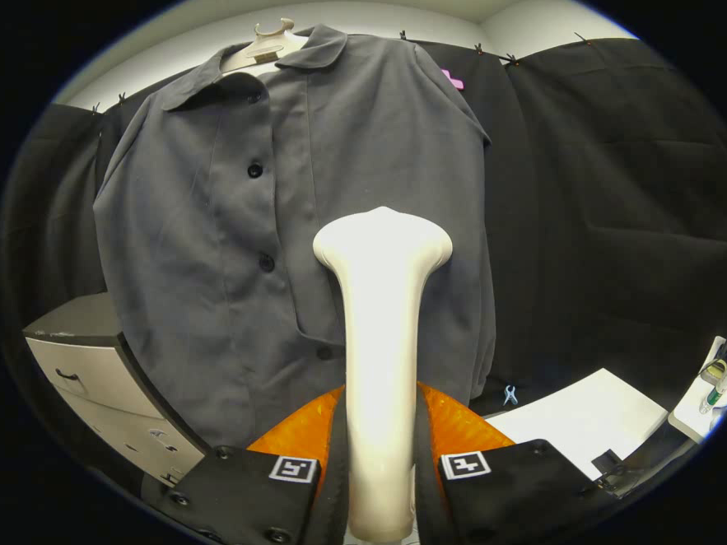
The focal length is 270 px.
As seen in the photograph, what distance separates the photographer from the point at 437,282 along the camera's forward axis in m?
0.240

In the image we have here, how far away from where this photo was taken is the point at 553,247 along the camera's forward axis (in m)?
0.896

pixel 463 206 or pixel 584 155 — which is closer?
pixel 463 206

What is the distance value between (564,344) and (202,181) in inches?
51.22

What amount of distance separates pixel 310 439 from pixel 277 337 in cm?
17.5

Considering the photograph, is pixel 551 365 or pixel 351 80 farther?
pixel 551 365

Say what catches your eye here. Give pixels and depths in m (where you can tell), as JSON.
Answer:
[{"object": "drawer cabinet", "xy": [94, 374]}, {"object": "hanger", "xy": [265, 46]}, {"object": "white steamer", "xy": [382, 357], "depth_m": 0.116}, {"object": "grey shirt", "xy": [291, 234], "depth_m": 0.237}]

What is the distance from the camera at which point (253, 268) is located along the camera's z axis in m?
0.237

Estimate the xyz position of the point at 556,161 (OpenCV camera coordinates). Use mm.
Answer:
(779, -532, 803)

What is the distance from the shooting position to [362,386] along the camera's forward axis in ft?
0.363

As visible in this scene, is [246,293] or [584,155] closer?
[246,293]

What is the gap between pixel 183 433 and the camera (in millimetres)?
278

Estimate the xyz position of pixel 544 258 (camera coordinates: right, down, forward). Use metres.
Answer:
(0.750, -0.073, 0.938)

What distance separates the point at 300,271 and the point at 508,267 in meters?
1.024

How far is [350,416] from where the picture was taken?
0.102m

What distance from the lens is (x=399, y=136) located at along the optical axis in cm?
23.4

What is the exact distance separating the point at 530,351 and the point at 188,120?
140.9cm

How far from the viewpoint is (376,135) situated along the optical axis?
234mm
